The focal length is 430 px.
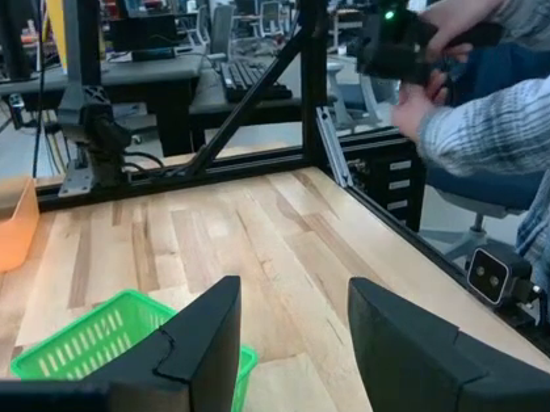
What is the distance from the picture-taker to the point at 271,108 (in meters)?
0.945

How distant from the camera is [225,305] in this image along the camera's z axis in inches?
3.38

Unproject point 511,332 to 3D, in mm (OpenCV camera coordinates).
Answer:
(214, 115, 390)

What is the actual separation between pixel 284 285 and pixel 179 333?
40.2 centimetres

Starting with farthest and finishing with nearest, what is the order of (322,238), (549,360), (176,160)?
1. (176,160)
2. (322,238)
3. (549,360)

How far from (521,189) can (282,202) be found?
1.032 meters

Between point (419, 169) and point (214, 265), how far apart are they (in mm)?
518

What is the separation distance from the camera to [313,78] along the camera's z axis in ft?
2.374

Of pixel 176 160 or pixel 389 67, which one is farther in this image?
pixel 176 160

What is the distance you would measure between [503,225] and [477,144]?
1.827 metres

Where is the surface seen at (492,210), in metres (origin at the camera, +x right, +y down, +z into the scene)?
(0.737, 0.017, 1.471)

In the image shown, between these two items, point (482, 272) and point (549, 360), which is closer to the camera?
point (549, 360)

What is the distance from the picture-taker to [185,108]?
1.023 m

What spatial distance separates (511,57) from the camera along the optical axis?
1.533 meters

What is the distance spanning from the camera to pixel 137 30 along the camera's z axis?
3.831ft

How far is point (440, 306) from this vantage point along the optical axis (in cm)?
42.6

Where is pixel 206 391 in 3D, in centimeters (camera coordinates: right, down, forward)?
(-1.1, 3.0, 6.7)

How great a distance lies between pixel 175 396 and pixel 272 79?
69.5 centimetres

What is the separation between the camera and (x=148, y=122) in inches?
41.06

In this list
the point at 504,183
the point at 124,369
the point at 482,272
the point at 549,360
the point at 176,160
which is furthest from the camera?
the point at 504,183

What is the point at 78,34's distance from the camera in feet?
1.981

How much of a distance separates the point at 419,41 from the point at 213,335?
449mm
